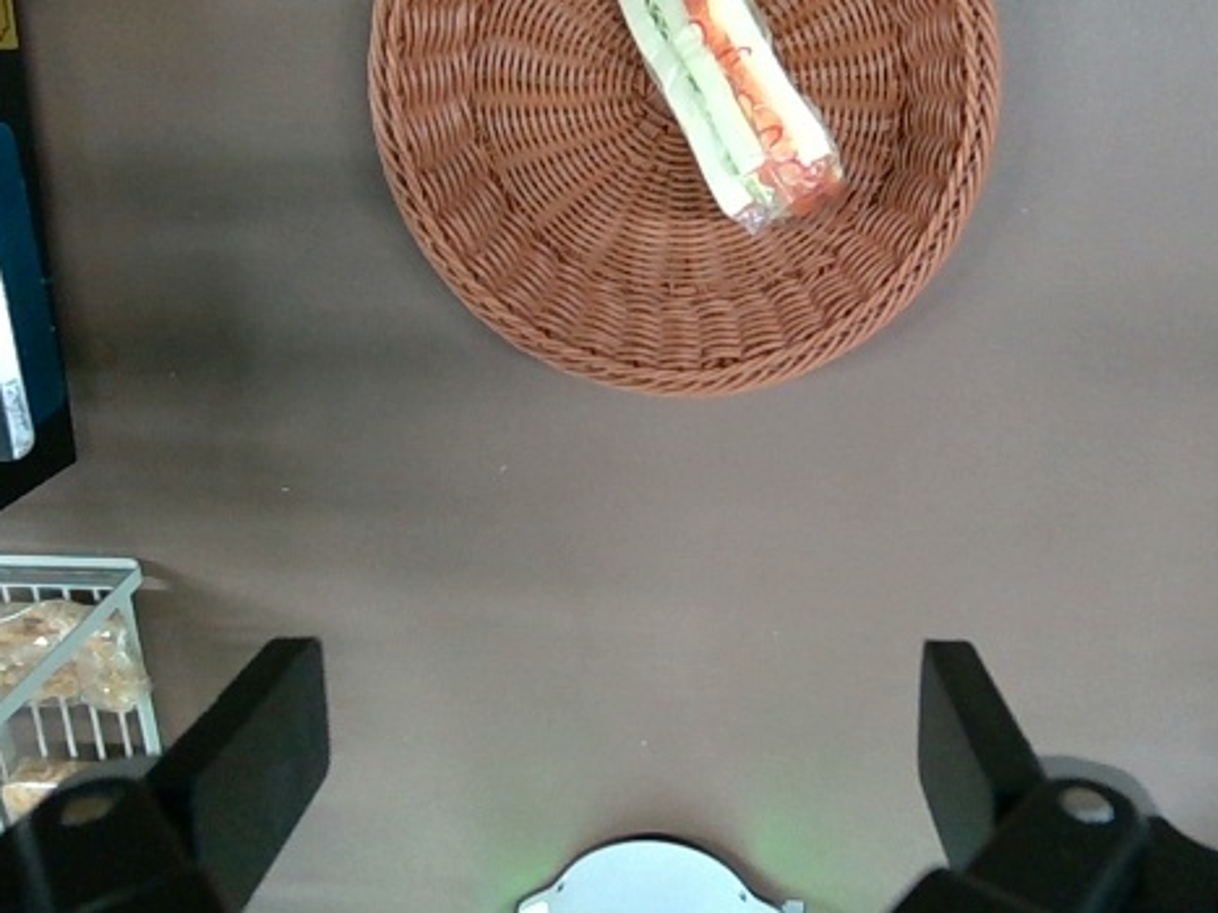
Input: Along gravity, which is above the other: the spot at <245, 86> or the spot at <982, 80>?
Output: the spot at <982, 80>
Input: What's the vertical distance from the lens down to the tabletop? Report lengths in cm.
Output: approx. 53.1 cm
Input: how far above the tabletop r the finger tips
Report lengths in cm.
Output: approx. 39.5 cm
